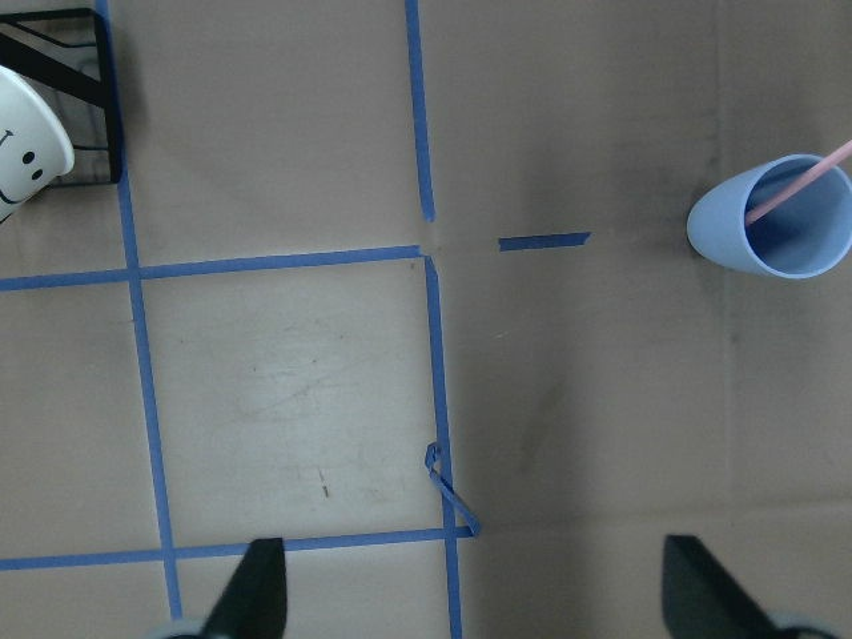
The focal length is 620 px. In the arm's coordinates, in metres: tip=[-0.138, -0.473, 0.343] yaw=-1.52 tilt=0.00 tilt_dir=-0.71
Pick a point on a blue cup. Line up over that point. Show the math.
Blue cup: pixel (800, 238)
Going straight down, the gripper lands at: (444, 348)
Offset right in the image: about 0.251 m
Offset up in the image: about 0.084 m
Image right, in the arm's axes = (cos(yaw), sin(yaw)) = (cos(-1.52), sin(-1.52)) = (0.051, -0.999)
Image up, in the arm's axes = (-sin(yaw), cos(yaw)) = (0.999, 0.051)
Move = offset right * image right + offset up * image up = 0.251 * (0.051, -0.999) + 0.084 * (0.999, 0.051) = (0.097, -0.246) m
New position = tip + move = (-0.138, -0.473) + (0.097, -0.246) = (-0.041, -0.719) m
Length of the move = sqrt(0.097^2 + (-0.246)^2) = 0.264 m
Lined up to begin with (within 0.02 m)? 0.264 >= 0.02, so no
